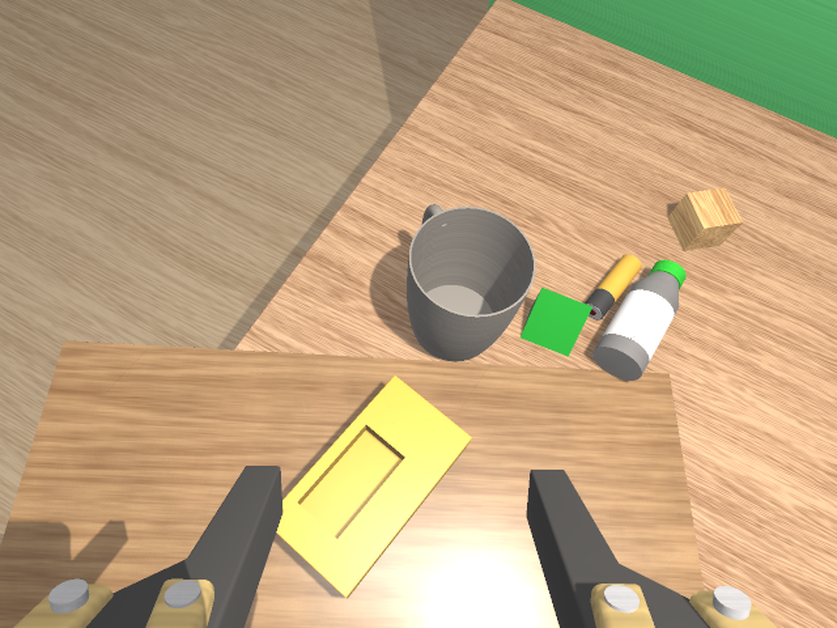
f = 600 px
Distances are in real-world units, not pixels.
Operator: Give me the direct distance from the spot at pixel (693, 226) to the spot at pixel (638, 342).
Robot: 0.152 metres
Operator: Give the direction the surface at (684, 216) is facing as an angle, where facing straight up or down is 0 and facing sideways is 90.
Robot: 90°
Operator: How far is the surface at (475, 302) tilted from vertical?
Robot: 89°
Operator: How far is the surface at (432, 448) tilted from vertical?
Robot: 90°
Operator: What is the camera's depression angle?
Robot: 64°
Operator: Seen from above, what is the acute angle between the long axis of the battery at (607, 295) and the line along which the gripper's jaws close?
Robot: 50°
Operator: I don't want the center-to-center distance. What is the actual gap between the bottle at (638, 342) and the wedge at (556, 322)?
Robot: 0.017 metres
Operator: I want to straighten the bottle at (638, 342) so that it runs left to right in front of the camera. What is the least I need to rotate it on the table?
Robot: 55°
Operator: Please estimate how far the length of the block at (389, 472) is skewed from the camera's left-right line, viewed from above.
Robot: 51°
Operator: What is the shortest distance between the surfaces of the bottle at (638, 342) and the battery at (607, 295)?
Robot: 0.005 metres
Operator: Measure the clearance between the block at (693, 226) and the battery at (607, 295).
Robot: 0.060 metres
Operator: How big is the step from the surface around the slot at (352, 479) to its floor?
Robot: 0.016 metres
